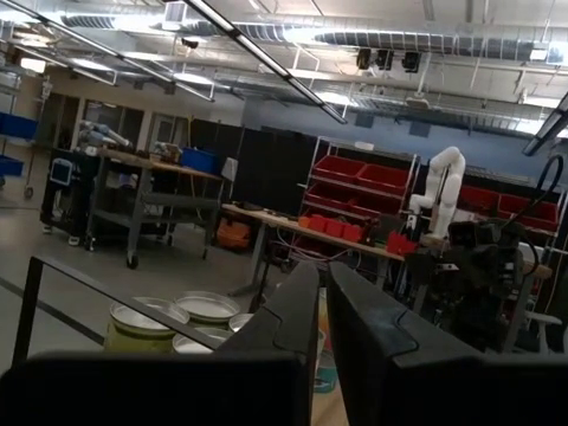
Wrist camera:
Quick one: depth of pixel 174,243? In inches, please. 184.3 inches
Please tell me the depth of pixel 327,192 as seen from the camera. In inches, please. 157.7 inches
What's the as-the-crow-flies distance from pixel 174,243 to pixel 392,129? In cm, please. 302.8 centimeters
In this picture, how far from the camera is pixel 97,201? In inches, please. 149.0 inches
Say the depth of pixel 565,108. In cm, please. 304.2 centimeters
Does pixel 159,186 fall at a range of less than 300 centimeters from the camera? no
